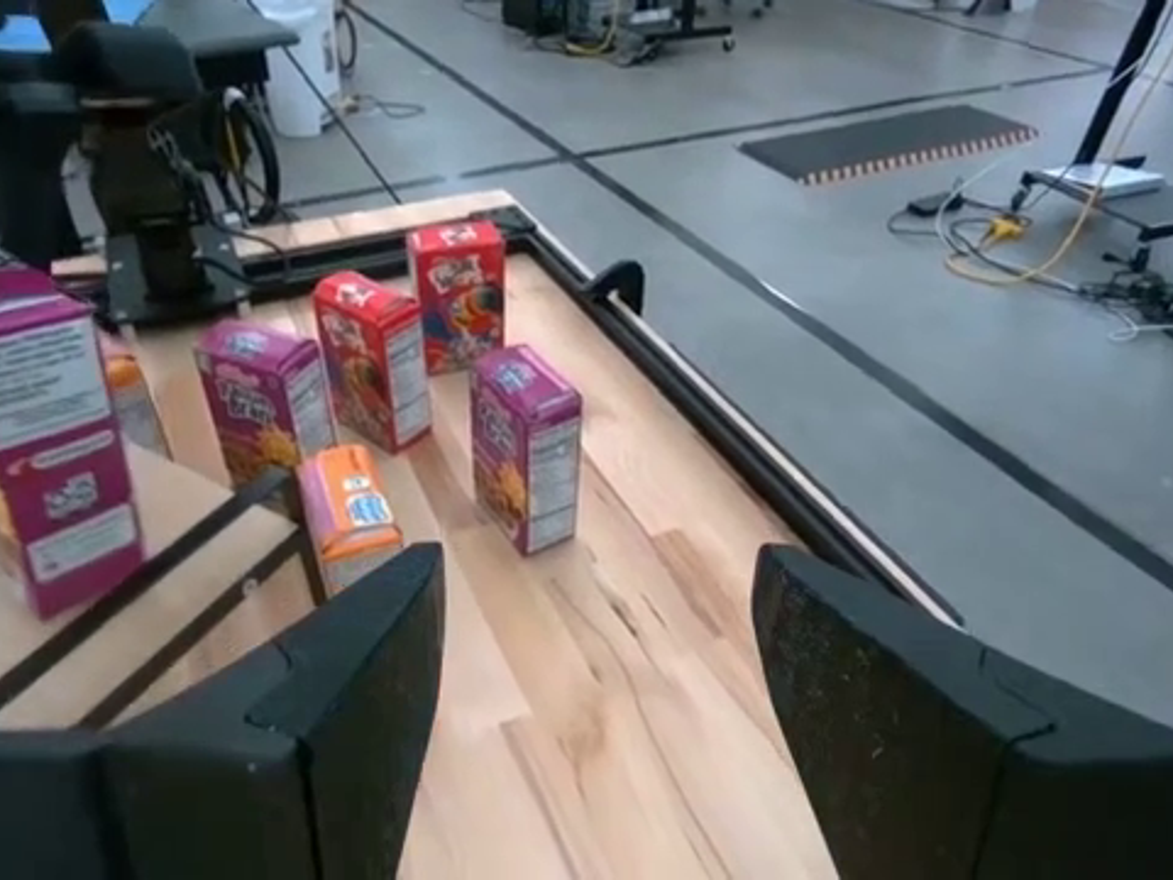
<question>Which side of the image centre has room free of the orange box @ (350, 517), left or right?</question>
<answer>right</answer>
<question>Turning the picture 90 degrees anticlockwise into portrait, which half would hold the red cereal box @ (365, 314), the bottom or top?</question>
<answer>bottom</answer>
